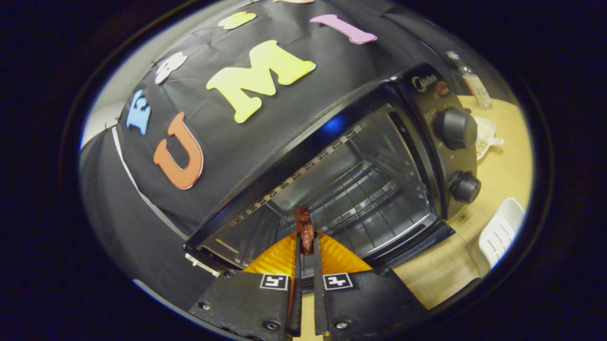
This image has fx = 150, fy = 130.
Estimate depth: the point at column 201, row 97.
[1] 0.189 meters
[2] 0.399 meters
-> 2
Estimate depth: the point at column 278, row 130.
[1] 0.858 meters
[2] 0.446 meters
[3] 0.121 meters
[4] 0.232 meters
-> 2
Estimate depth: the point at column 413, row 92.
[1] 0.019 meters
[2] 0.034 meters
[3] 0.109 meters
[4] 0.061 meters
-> 4
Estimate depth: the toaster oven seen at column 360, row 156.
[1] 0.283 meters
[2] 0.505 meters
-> 1
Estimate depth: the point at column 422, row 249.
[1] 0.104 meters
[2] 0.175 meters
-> 1
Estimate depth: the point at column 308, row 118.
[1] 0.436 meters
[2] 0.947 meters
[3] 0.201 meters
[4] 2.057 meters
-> 1
